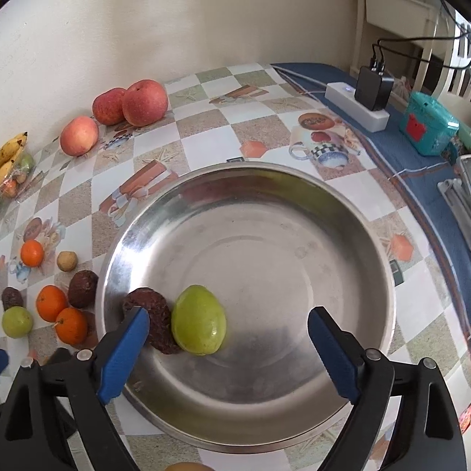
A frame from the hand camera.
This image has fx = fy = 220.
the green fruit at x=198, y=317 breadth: 0.041 metres
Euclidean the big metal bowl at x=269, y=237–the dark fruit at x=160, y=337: 0.128 metres
